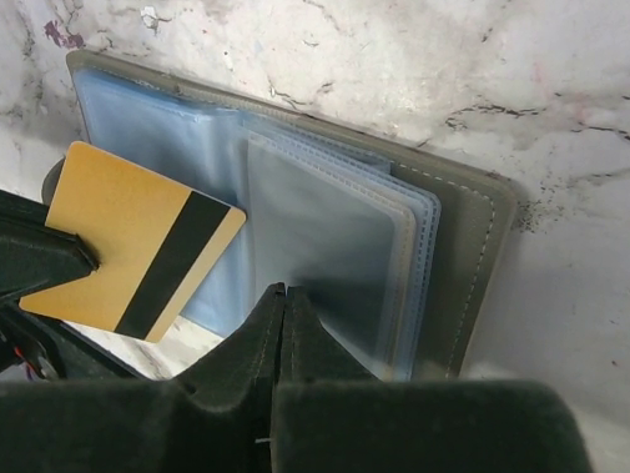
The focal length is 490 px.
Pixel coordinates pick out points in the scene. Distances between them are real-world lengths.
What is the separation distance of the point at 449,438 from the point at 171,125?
0.136m

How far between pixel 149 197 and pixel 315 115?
0.058m

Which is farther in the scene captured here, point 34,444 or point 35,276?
point 35,276

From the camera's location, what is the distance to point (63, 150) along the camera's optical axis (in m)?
0.225

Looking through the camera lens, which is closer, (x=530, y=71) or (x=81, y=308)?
(x=530, y=71)

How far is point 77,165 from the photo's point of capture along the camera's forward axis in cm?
13.8

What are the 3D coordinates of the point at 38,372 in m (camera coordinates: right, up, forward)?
(-0.263, -0.129, 0.458)

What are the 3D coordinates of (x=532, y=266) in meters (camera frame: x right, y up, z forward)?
(0.049, -0.007, 0.111)

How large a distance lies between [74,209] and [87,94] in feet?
0.139

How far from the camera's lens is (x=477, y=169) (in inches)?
4.23

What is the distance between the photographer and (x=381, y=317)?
136 millimetres

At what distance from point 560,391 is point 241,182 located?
10.4 centimetres

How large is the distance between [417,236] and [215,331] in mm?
110

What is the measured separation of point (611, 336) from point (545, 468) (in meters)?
0.093

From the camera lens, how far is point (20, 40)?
0.199 metres

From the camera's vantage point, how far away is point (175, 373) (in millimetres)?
280

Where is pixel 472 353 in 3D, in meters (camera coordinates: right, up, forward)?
(0.043, -0.032, 0.134)

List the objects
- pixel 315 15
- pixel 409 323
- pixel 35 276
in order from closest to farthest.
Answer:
1. pixel 315 15
2. pixel 409 323
3. pixel 35 276

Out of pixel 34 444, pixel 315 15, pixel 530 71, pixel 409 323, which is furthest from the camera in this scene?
pixel 409 323

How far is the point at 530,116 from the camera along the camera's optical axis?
0.095 metres

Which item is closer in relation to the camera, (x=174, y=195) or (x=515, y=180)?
(x=515, y=180)

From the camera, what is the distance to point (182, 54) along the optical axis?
0.145 metres

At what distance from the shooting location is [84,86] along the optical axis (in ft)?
0.533
